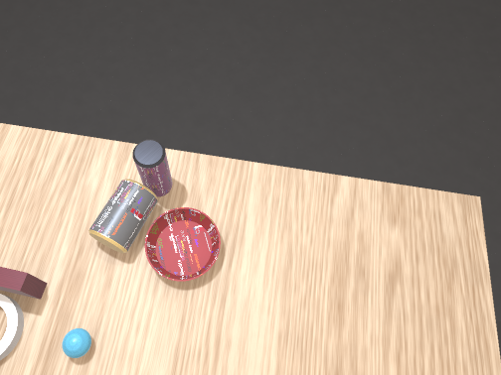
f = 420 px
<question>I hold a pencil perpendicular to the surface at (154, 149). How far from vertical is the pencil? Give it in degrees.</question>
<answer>1°</answer>
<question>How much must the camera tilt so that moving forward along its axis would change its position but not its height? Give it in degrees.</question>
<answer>67°</answer>
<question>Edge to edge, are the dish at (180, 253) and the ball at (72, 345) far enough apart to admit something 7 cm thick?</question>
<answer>Yes</answer>
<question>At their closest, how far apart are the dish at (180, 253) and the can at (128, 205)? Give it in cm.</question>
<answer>1 cm</answer>
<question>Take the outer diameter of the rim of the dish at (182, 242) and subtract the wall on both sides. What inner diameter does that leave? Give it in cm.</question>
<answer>12 cm</answer>
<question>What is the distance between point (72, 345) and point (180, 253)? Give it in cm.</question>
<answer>22 cm</answer>
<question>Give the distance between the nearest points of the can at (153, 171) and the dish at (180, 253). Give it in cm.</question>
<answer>4 cm</answer>
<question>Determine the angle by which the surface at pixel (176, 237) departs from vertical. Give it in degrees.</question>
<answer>90°</answer>
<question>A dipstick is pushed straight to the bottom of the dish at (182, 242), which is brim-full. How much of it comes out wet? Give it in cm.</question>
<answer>3 cm</answer>
